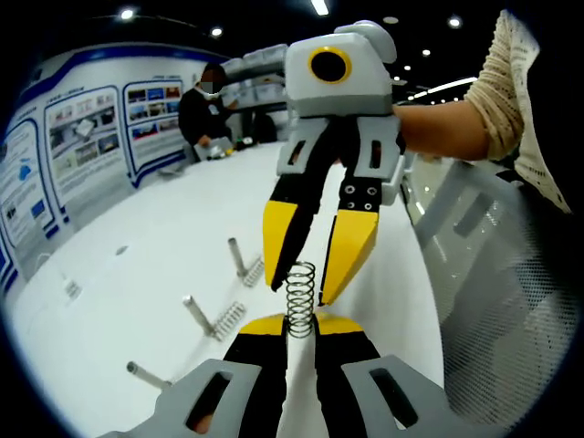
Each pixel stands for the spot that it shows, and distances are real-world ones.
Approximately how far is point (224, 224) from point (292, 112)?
2137 millimetres

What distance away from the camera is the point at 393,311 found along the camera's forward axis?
182mm

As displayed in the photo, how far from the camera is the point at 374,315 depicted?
0.183 metres

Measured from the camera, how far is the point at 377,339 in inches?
6.14

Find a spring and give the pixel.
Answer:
[300, 306]

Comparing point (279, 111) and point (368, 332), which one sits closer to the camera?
point (368, 332)

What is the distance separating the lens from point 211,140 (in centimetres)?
137.7

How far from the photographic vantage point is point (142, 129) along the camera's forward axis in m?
1.491

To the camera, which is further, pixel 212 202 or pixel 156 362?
pixel 212 202

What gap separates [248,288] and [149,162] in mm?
2327

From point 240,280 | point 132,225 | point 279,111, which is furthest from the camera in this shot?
point 279,111

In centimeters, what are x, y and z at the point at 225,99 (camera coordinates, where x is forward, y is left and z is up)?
(221.3, 97.3, 175.9)

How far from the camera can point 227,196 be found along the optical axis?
526mm

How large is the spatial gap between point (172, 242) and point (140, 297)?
0.151 metres

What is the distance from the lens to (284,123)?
2220 mm

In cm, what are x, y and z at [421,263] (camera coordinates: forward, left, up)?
(23.9, -18.7, -5.9)

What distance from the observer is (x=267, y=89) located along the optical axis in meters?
2.072

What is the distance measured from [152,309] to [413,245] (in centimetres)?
40.9
